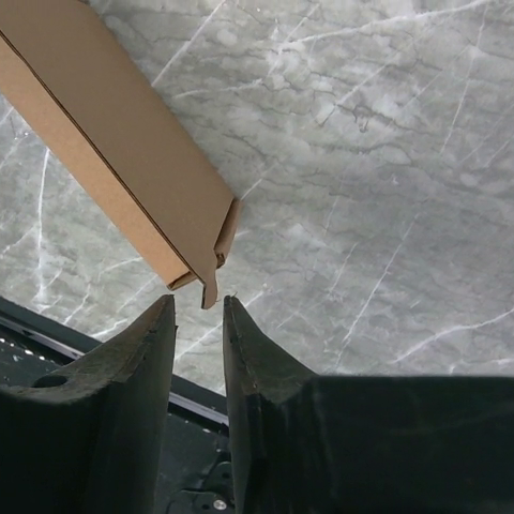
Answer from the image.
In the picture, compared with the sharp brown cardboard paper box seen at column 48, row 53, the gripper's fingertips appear lower.
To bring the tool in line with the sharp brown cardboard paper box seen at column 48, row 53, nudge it left.
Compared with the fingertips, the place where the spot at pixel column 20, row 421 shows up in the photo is lower.
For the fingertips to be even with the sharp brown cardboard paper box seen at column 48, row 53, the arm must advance 0.074m.
